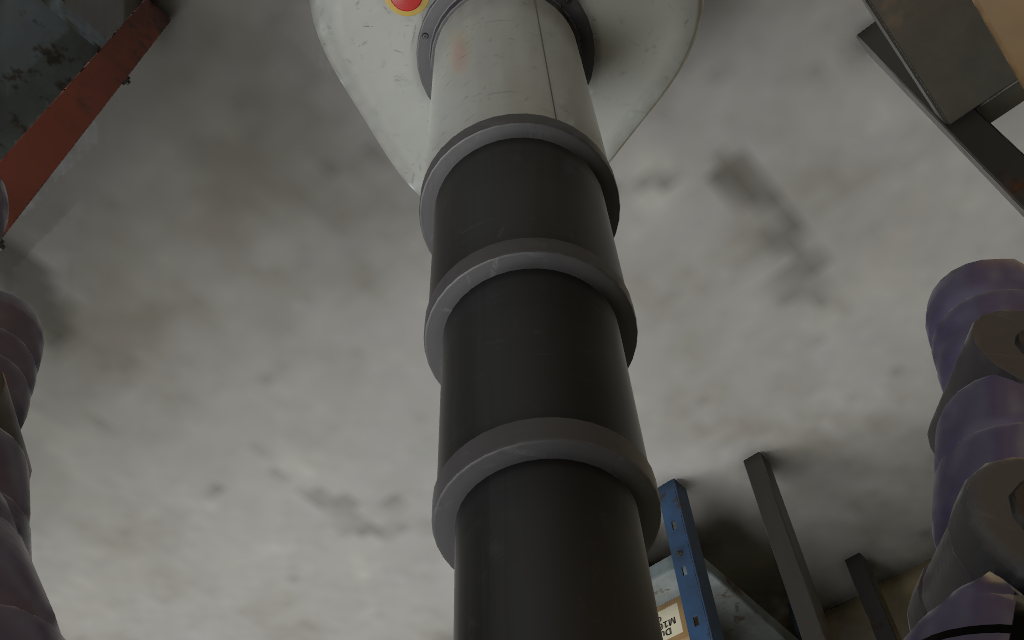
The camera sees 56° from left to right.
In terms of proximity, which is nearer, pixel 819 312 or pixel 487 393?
pixel 487 393

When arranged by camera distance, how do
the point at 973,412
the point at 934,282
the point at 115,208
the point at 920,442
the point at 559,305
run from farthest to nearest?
1. the point at 920,442
2. the point at 934,282
3. the point at 115,208
4. the point at 559,305
5. the point at 973,412

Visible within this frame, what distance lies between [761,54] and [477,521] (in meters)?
1.03

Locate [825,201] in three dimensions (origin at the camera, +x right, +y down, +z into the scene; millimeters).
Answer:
(465, -176, 1429)

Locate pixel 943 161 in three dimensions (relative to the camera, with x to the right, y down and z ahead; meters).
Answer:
(0.626, -0.230, 1.398)

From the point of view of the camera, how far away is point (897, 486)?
1783mm

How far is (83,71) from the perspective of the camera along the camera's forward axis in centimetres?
101.8

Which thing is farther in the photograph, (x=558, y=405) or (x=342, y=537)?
(x=342, y=537)

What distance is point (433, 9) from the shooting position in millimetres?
979

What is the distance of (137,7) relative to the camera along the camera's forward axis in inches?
46.85

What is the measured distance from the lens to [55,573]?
1838 mm

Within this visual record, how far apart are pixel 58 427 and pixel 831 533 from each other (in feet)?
4.65

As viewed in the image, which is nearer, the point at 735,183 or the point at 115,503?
the point at 735,183

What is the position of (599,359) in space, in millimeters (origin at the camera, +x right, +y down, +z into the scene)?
(47, 21, 517)

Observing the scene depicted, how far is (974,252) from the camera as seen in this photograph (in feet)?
4.89

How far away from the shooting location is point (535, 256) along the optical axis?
1.860 ft

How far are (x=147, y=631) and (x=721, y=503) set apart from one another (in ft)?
3.85

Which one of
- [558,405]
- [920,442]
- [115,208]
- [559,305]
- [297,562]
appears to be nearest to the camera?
[558,405]

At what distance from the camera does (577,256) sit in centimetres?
57.1

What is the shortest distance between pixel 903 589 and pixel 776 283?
791mm

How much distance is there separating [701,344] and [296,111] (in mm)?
733

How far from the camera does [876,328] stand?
156.9cm

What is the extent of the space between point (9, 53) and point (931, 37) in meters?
0.99
